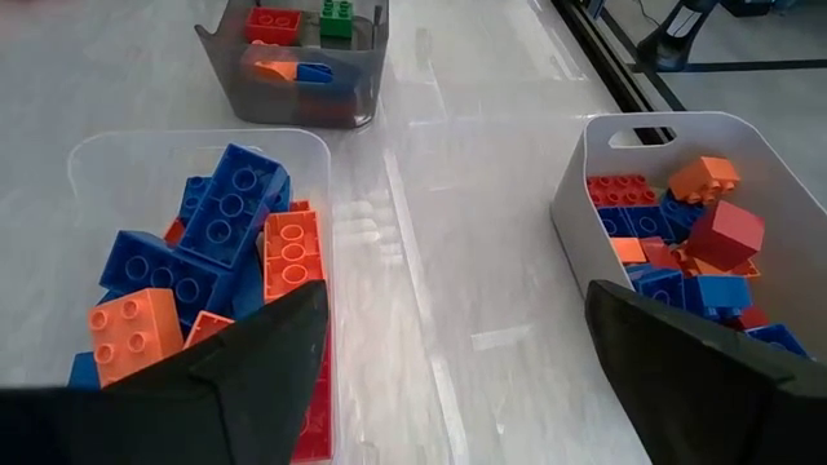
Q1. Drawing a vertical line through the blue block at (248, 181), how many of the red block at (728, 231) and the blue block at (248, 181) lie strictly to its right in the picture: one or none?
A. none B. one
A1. B

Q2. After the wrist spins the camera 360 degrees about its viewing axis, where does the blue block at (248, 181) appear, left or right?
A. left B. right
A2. A

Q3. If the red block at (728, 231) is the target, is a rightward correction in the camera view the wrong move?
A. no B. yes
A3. A

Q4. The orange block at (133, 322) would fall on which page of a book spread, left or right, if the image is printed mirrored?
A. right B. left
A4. A

